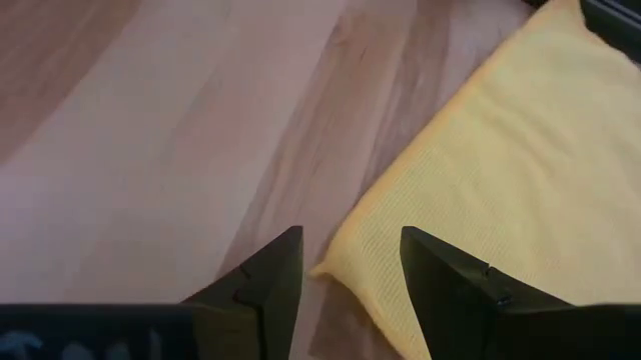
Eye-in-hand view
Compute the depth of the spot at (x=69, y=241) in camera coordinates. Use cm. 11.5 centimetres.
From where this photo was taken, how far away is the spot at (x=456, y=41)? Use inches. About 8.5 inches.
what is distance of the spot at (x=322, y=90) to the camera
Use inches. About 6.7 inches.
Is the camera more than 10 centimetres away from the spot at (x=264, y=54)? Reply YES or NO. YES
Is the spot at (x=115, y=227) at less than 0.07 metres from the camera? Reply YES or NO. NO
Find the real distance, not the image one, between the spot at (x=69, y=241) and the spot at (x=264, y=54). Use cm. It comes to 12.0 centimetres.
